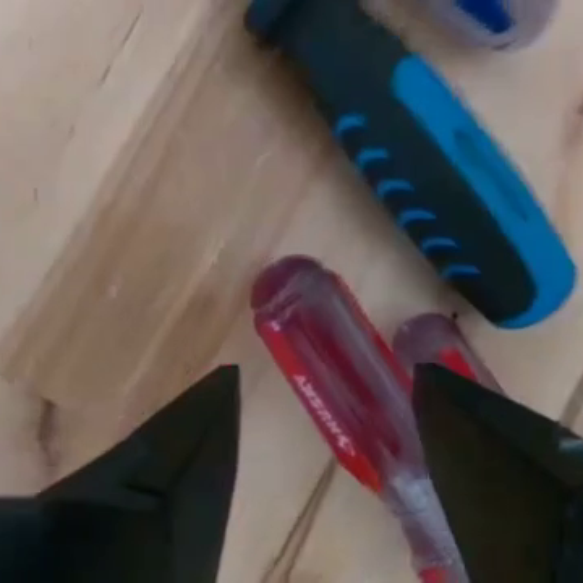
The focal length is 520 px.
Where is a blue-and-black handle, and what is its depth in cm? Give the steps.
Pixel: (428, 136)
Edges: (368, 183), (465, 107)
Size in pixels = sqrt((465 - 368)^2 + (183 - 107)^2) = 123 px
True size: about 3.1 cm
Distance = focal length * true size / size in pixels = 520 * 3.1 / 123 = 13.1 cm
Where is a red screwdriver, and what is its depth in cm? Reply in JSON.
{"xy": [323, 373], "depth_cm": 13.8}
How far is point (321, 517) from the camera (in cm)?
16.5
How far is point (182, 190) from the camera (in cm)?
15.0
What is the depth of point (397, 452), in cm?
14.4
